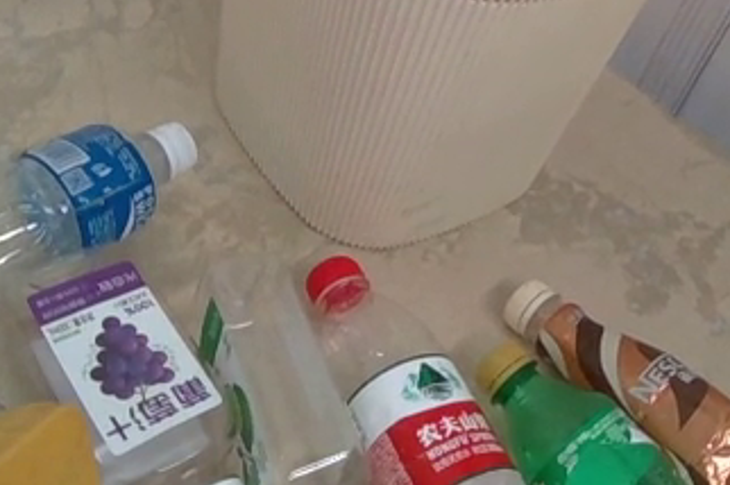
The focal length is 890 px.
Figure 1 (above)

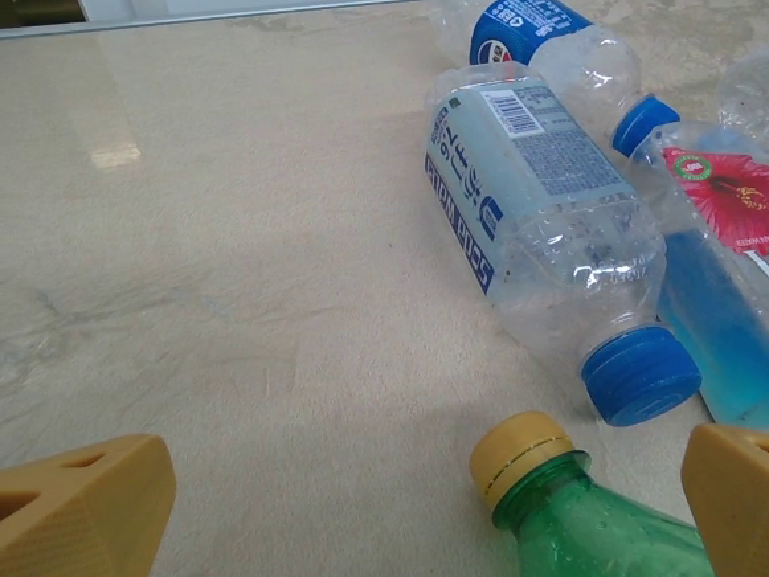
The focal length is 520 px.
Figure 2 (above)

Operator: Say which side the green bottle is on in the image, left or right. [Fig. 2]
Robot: right
